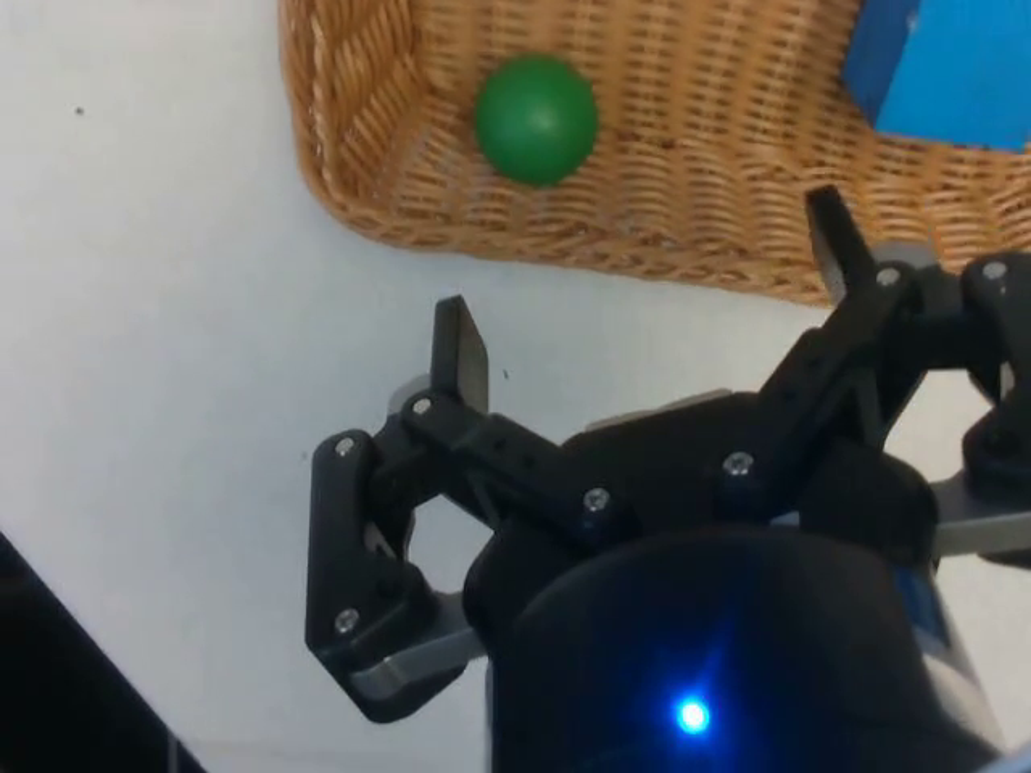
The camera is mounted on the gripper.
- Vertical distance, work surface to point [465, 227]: 2.2 inches
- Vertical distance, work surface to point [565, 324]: 0.0 inches
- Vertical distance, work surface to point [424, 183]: 1.6 inches
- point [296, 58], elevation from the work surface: 2.5 inches
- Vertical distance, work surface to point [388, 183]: 1.8 inches
